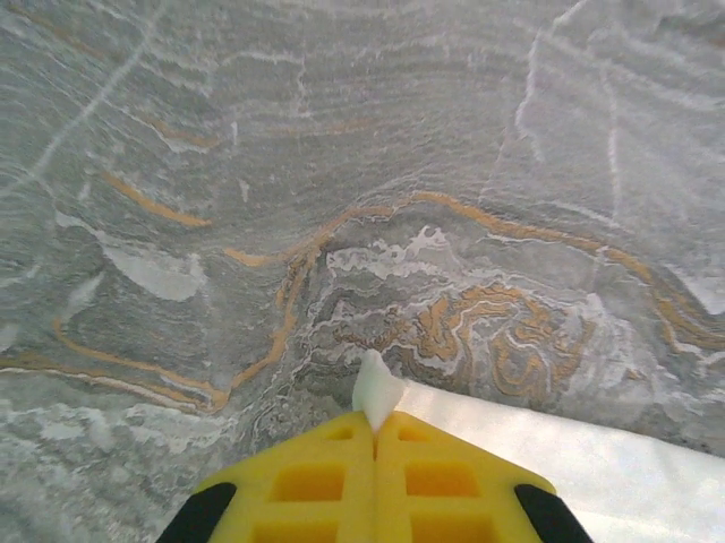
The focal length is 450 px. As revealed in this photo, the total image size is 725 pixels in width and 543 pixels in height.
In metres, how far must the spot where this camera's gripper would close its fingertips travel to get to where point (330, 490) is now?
0.022

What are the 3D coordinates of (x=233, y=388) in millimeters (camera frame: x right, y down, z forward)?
(-36, 32, 120)

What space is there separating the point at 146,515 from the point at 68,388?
4.0 cm

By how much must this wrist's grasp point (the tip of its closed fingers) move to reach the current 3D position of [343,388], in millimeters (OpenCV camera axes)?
(-8, -3, 29)

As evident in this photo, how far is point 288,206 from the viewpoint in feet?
0.401

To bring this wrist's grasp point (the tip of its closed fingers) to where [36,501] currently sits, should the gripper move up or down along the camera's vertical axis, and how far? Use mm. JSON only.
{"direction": "down", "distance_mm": 26}

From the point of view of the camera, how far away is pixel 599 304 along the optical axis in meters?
0.127

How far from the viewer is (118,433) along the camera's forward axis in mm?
118

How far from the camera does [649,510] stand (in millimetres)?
122

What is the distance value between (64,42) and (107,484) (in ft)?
0.394

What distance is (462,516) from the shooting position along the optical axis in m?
0.058

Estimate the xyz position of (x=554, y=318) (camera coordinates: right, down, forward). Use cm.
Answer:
(5.3, 1.3, 12.6)

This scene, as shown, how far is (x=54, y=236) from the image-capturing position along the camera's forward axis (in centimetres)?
11.8

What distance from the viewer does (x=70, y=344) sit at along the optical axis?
0.118 m

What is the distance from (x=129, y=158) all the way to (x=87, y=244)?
0.026 metres

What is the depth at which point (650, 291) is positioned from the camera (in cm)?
12.8

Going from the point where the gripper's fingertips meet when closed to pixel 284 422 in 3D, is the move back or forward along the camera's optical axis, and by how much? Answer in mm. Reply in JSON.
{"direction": "forward", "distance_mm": 28}

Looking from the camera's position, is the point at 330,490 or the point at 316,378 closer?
the point at 330,490

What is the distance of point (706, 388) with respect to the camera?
0.420 ft

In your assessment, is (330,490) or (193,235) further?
(193,235)

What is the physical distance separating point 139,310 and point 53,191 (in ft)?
0.130

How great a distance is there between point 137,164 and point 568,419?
139 millimetres

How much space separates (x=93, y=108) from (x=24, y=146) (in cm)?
2.1

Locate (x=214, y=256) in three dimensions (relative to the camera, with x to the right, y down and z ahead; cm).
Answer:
(-4.2, -0.4, 12.1)

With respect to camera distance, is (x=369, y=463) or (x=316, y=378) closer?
(x=369, y=463)
